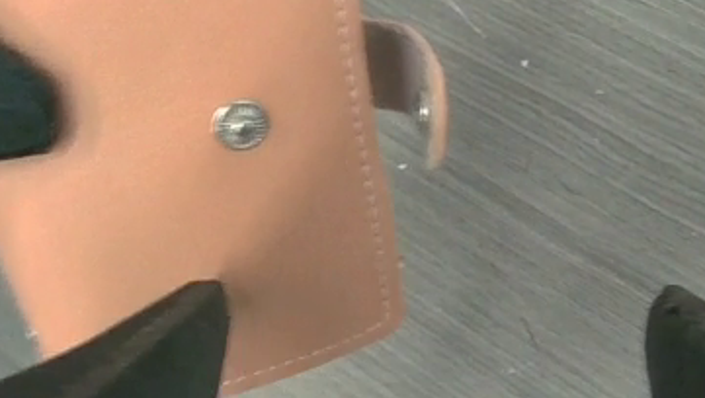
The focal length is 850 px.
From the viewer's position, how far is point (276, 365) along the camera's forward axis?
0.544ft

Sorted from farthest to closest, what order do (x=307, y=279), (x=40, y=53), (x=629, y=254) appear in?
(x=629, y=254) → (x=307, y=279) → (x=40, y=53)

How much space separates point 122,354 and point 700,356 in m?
0.078

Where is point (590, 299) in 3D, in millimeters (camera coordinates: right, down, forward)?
(102, 43, 351)

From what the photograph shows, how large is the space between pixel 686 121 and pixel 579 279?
0.083 m

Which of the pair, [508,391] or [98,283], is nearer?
[98,283]

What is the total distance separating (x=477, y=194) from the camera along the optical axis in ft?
1.231

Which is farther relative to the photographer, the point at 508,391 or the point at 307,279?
the point at 508,391

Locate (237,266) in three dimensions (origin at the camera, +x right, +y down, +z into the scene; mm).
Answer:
(-20, 12, 157)

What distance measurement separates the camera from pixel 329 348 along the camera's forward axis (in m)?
0.168

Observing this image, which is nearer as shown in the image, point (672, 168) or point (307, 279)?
point (307, 279)

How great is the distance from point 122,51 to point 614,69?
0.274m

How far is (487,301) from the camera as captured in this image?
365mm

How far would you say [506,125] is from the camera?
1.236ft

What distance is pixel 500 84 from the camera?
381mm

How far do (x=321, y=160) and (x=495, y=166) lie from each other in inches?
9.15

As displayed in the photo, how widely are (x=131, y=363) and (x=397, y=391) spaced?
0.274 m

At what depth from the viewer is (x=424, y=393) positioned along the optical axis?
36.7cm

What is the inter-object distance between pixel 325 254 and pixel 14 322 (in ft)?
1.078

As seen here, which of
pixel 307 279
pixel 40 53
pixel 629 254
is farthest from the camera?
pixel 629 254

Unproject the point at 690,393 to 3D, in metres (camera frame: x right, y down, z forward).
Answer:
(0.049, 0.028, 0.118)

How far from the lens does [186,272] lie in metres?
0.156

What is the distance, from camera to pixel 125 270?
0.154 metres
